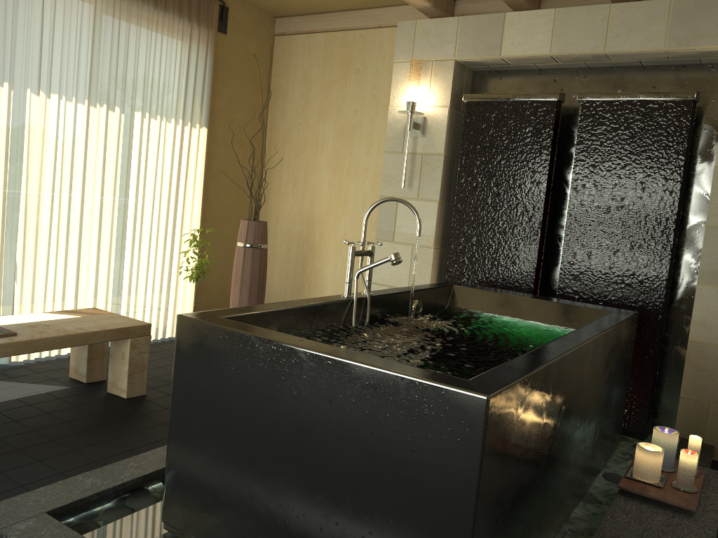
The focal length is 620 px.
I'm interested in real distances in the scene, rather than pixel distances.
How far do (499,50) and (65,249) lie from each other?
9.80 feet

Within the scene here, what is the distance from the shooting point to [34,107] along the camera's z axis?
142 inches

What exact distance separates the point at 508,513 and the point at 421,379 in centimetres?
50

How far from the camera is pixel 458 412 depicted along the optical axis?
148 centimetres

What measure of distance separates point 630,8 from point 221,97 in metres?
2.95

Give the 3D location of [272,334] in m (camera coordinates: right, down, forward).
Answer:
(-0.26, 0.22, 1.86)

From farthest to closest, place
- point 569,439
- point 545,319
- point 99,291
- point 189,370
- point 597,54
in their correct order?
point 99,291
point 597,54
point 545,319
point 569,439
point 189,370

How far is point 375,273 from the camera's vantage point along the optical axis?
14.4 ft

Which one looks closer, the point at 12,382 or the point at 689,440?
the point at 689,440

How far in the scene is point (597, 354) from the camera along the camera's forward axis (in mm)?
2445

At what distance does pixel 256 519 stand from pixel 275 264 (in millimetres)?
3576

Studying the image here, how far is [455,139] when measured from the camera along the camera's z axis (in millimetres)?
4205

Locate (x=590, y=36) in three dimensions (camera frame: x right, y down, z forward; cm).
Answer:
(133, -128, 358)

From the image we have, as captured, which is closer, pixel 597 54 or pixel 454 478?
pixel 454 478

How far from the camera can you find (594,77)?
152 inches

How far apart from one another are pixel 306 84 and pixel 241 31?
0.65 m

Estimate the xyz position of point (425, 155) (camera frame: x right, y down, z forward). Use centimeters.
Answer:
(45, -70, 416)

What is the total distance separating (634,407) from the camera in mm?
3512

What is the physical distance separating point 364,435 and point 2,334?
202cm

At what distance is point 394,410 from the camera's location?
1578mm

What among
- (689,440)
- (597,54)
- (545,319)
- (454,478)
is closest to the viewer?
(454,478)

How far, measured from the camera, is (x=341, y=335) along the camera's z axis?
2476 mm

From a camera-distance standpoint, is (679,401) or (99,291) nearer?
(679,401)
